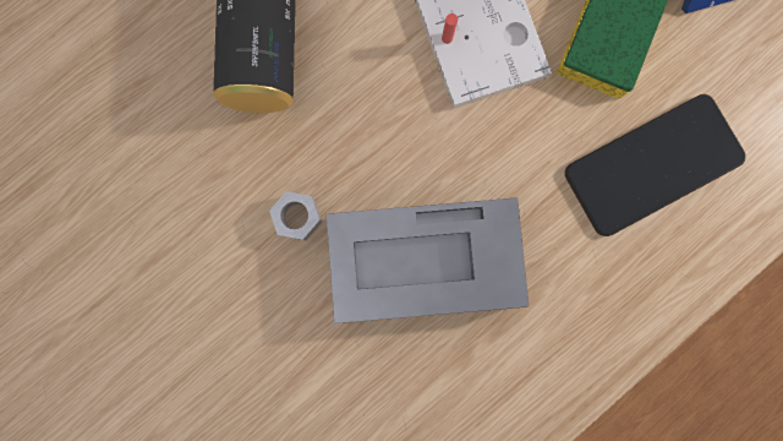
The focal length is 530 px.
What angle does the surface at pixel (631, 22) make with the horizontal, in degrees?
0 degrees

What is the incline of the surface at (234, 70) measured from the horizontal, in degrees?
14 degrees

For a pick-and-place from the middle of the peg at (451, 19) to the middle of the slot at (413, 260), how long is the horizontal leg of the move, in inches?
8.0 inches

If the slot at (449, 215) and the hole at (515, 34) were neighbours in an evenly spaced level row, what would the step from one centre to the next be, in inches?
7.0 inches

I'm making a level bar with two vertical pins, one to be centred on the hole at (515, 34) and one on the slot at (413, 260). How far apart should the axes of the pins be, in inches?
8.9 inches

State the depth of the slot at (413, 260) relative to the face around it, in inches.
0.6 inches

